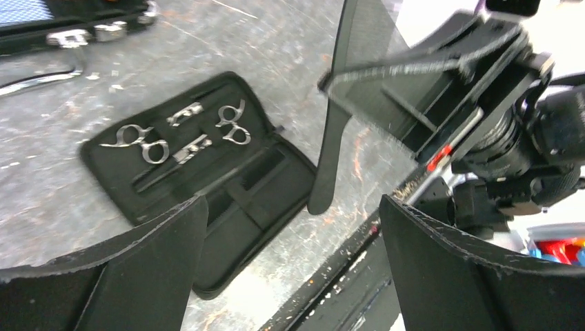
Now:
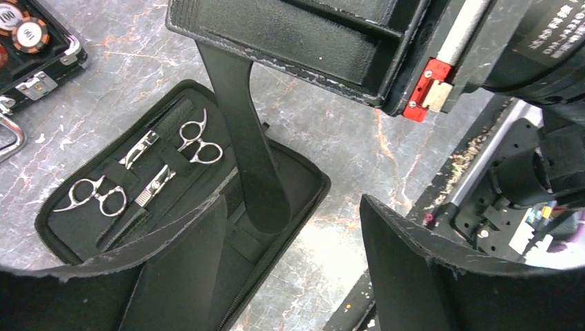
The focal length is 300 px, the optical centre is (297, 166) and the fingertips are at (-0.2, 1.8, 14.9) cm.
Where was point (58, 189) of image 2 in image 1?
[110, 127]
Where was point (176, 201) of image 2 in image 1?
[205, 166]
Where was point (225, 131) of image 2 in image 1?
[253, 122]
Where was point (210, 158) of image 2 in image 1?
[238, 139]
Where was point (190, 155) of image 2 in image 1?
[225, 133]
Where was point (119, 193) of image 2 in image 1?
[160, 146]
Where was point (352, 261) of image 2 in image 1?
[323, 248]
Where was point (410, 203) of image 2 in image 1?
[366, 215]
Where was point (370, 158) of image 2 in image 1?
[346, 175]
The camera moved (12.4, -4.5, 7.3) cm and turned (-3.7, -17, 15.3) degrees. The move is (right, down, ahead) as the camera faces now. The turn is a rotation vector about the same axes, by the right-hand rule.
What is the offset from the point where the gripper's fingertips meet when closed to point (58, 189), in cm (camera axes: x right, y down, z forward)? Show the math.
In image 1: (110, 127)
Lens distortion: small
Corrected for the turn = (110, 127) rotated by (3.7, 17, -15.3) degrees = (210, 147)
Disparity in x = 210 − 58 = 152 px
Pixels from centre = 210 − 297 = -87 px
Depth = (focal length × move right − pixels from centre × move ahead) ÷ disparity = (300 × 12.4 − (-87) × 7.3) ÷ 152 = (3720 − (-635.1)) ÷ 152 = 4355.1 ÷ 152 = 28.7 cm
Right of the camera ≈ -23.2 cm
Down from the camera ≈ 2.2 cm
Offset = (right, down, depth) − fingertips = (-23.2, 2.2, 28.7) − (-0.2, 1.8, 14.9) = (-23.0, 0.4, 13.8) cm
If I closed now, would that point be between the fingertips? no
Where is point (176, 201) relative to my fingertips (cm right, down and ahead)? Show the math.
In image 1: (205, 166)
Lens distortion: small
Corrected for the turn = (205, 166) rotated by (3.7, 17, -15.3) degrees = (296, 159)
Disparity in x = 296 − 176 = 120 px
Pixels from centre = 296 − 297 = -1 px
Depth = (focal length × move right − pixels from centre × move ahead) ÷ disparity = (300 × 12.4 − (-1) × 7.3) ÷ 120 = (3720 − (-7.3)) ÷ 120 = 3727.3 ÷ 120 = 31.1 cm
Right of the camera ≈ -12.7 cm
Down from the camera ≈ 3.6 cm
Offset = (right, down, depth) − fingertips = (-12.7, 3.6, 31.1) − (-0.2, 1.8, 14.9) = (-12.5, 1.8, 16.2) cm
If I closed now, would that point be between the fingertips? no
